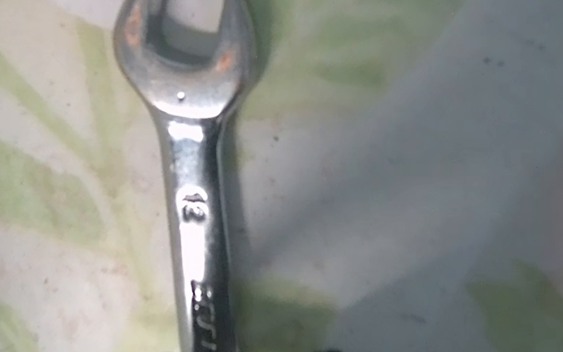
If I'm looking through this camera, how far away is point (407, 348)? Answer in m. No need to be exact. Its depth is about 0.10m.
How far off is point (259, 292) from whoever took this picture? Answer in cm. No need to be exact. Point (259, 292) sits about 10cm away.
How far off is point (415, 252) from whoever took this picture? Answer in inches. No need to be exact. It's about 4in away.
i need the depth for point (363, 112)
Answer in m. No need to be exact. 0.09m.
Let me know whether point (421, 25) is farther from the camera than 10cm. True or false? false
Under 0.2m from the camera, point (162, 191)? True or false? true
